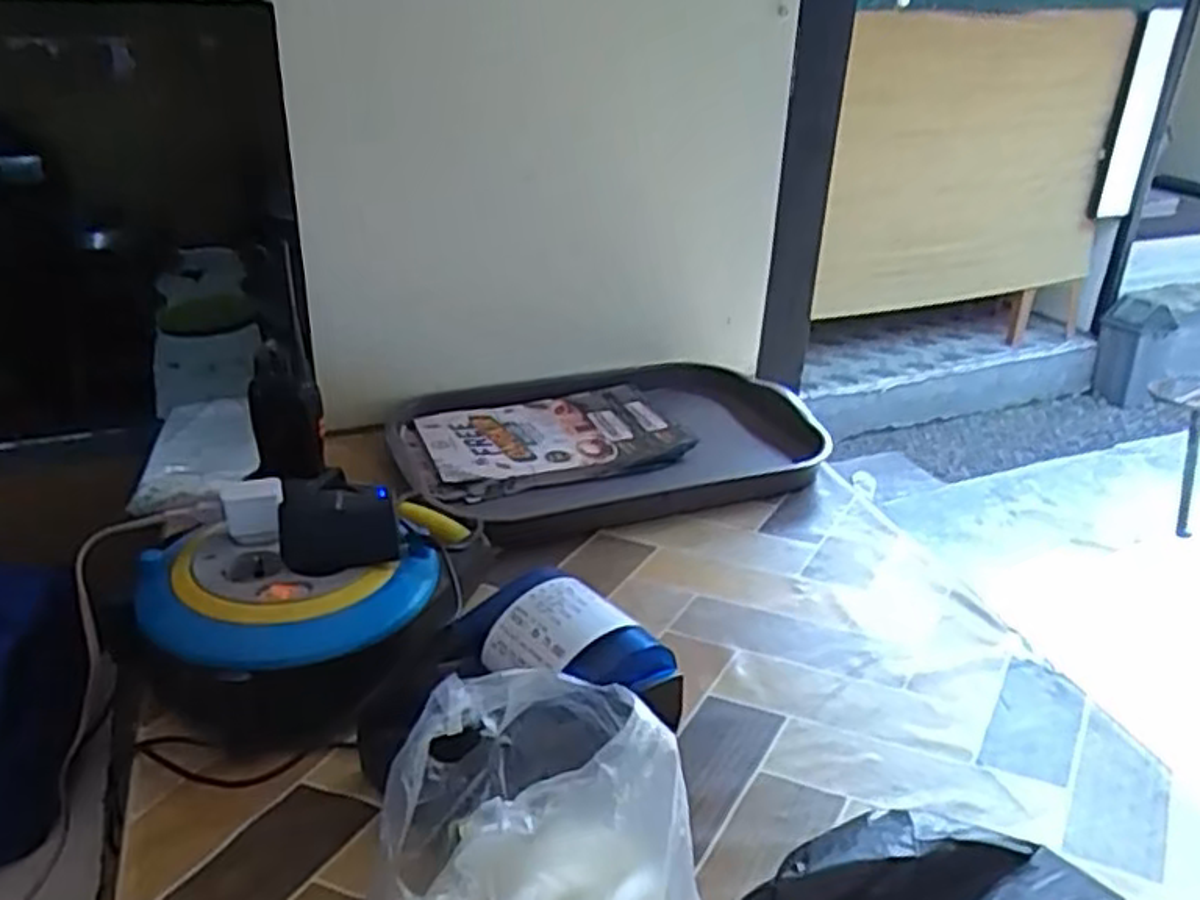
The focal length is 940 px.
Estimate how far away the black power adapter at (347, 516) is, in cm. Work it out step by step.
Endpoints: (278, 524), (398, 524)
Physical size ≈ 7.5 cm
Apparent size = 398 - 278 = 120 px
Distance from the camera = focal length × physical size / apparent size = 940 × 7.5 / 120 = 58.8 cm
